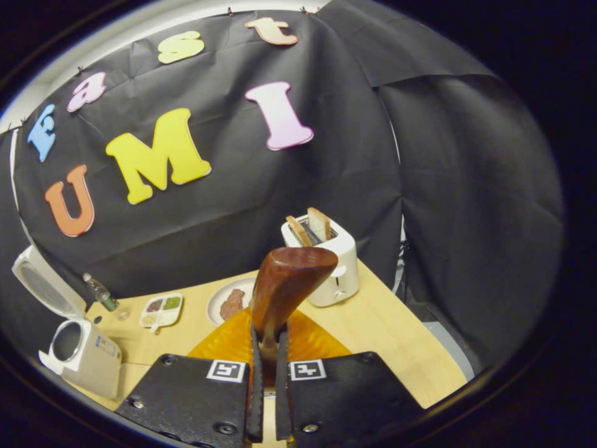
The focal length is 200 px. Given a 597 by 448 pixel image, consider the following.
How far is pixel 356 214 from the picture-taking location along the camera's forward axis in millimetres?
815

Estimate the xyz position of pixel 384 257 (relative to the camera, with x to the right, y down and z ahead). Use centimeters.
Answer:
(44.1, 18.5, 94.3)

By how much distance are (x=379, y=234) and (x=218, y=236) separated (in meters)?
0.70

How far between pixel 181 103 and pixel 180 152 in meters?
0.22

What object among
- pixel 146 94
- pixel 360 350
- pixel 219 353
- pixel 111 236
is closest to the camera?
pixel 219 353

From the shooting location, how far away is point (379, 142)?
28.82 inches

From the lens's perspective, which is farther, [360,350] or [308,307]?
[308,307]

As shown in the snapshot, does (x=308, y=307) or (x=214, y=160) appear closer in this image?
(x=308, y=307)

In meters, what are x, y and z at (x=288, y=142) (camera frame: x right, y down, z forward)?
(-0.024, -0.324, 0.655)

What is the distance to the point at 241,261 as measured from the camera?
2.416ft

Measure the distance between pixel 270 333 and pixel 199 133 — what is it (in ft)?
2.30

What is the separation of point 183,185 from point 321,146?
524 mm

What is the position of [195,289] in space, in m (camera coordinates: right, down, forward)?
(-0.336, 0.249, 0.573)

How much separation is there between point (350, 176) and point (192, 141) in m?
0.60

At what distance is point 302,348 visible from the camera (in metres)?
0.08

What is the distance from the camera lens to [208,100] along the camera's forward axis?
52.5 centimetres

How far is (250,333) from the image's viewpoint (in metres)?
0.10

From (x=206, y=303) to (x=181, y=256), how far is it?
10.57 inches

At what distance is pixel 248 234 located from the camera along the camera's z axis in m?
0.71

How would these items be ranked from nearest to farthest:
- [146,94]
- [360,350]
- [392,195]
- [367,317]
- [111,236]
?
[360,350]
[367,317]
[146,94]
[111,236]
[392,195]

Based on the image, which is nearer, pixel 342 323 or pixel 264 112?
pixel 342 323

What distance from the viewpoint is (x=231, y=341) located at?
8.5 centimetres

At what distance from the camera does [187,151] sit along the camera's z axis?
1.855 ft
